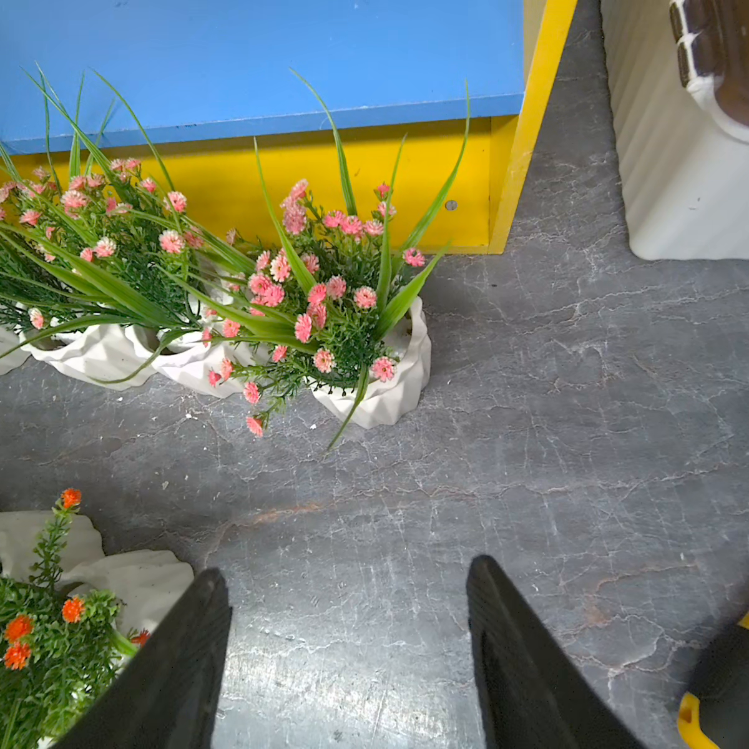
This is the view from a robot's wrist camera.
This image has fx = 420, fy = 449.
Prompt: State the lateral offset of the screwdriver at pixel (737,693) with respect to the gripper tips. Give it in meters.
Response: right: 0.204

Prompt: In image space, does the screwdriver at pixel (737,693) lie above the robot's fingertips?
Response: no

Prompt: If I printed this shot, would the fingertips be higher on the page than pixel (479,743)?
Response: yes

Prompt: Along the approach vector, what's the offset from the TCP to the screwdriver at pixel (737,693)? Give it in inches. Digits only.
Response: 2.4

